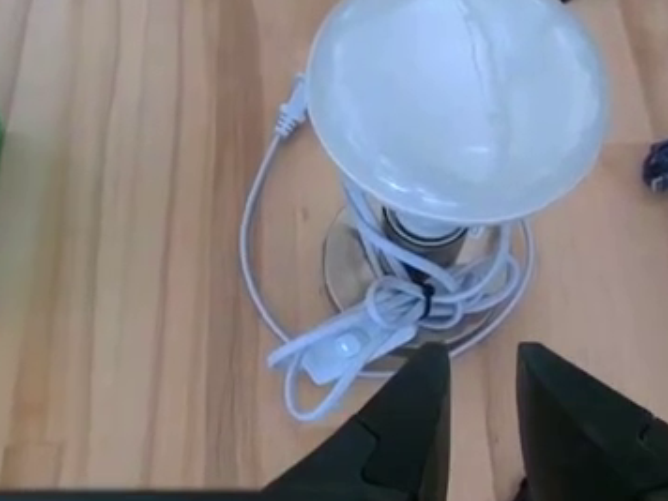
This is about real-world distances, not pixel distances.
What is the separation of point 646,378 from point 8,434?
1.045ft

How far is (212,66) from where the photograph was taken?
39.4 centimetres

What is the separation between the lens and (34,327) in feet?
1.087

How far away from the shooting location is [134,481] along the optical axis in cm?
29.8

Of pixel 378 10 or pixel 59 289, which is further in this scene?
pixel 59 289

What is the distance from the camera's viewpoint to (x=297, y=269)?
1.103ft

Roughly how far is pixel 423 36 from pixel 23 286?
0.258 m

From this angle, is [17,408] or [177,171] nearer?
[17,408]

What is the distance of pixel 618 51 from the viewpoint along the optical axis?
15.27 inches

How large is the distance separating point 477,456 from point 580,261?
0.409 feet

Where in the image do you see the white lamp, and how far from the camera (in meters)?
(455,85), 0.175 meters

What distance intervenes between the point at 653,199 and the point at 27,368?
1.160 feet

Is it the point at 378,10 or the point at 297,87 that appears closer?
the point at 378,10

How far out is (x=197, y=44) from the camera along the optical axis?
401 millimetres

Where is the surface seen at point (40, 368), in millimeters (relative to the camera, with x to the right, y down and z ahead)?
(-142, 59, 322)

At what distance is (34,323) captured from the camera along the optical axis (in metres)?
0.332

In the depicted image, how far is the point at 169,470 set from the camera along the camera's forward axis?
29.9 cm

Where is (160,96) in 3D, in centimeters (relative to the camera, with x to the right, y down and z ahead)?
(-10.1, -9.2, 38.6)
